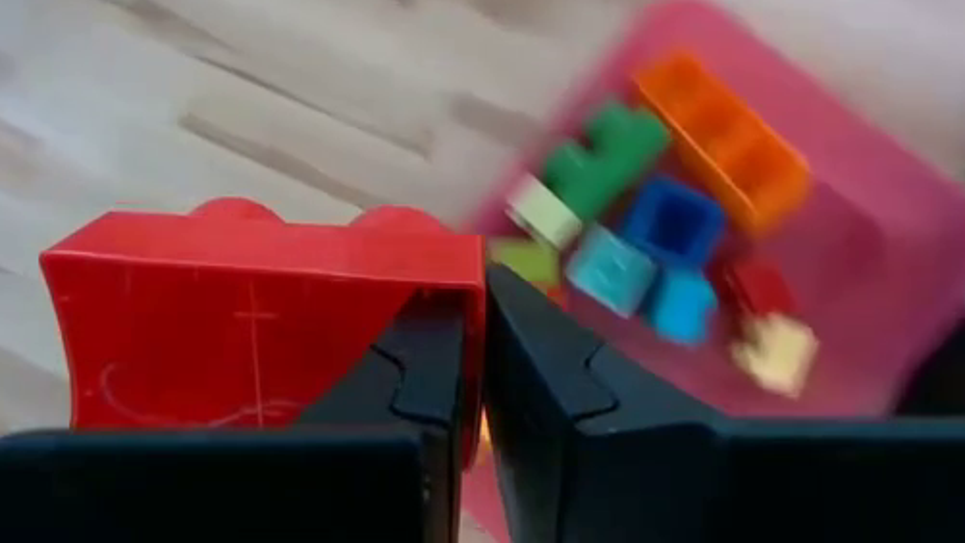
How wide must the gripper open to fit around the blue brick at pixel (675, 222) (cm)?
4.0
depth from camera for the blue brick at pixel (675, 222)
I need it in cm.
30.7
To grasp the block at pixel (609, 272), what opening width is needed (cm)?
4.0
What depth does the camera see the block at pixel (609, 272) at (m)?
0.327
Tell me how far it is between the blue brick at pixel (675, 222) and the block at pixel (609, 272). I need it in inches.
1.7
